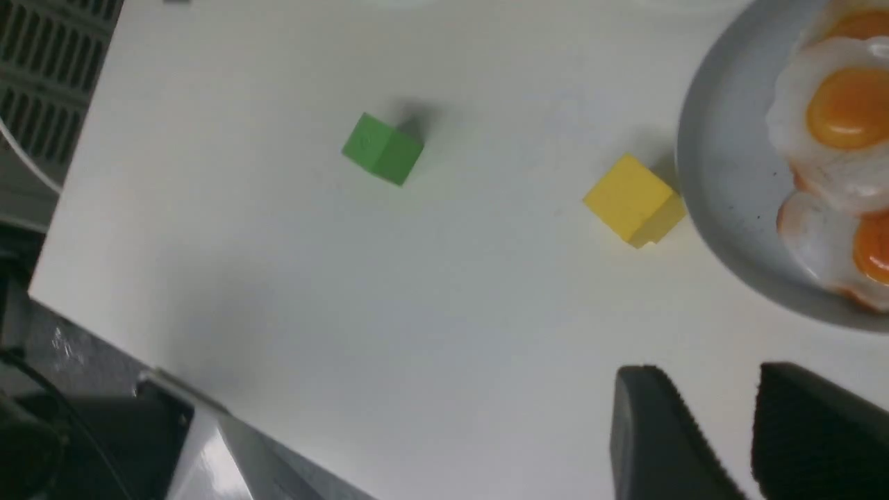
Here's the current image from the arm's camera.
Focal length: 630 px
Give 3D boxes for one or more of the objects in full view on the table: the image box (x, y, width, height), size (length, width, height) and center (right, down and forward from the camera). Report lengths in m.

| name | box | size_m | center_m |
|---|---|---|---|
| yellow block | [583, 154, 103, 95] | [0.039, 0.035, 0.035] | [0.107, -0.023, 0.342] |
| green block | [342, 113, 82, 73] | [0.034, 0.029, 0.049] | [-0.039, -0.069, 0.450] |

